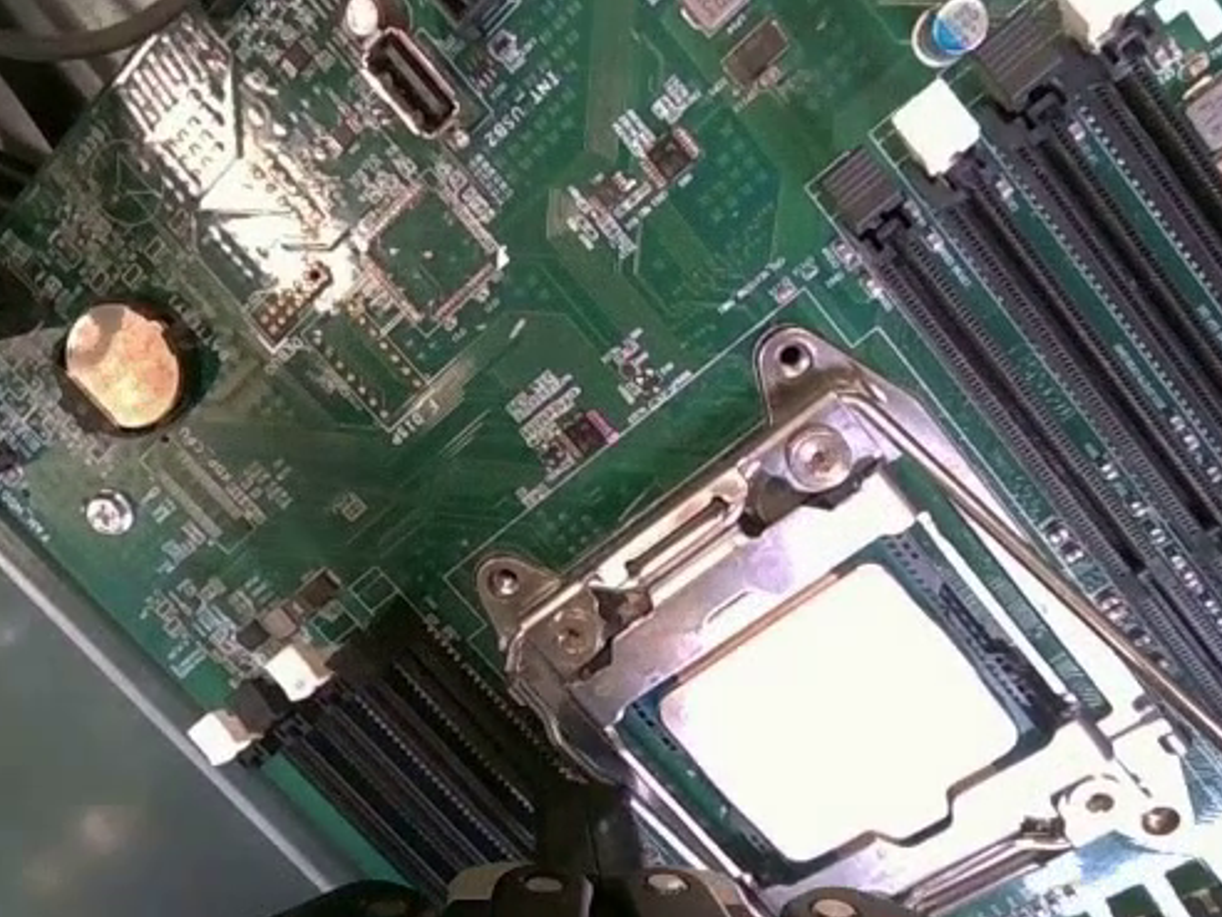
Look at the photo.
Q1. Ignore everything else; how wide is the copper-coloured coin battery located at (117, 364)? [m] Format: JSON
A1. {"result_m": 0.020}

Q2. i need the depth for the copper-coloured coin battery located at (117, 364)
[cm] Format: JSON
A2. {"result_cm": 15.3}

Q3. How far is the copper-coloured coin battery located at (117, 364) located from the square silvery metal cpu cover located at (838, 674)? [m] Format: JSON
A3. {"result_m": 0.121}

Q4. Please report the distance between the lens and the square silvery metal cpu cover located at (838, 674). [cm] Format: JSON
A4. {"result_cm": 14.6}

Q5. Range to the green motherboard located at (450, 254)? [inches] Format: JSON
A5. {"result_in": 5.6}

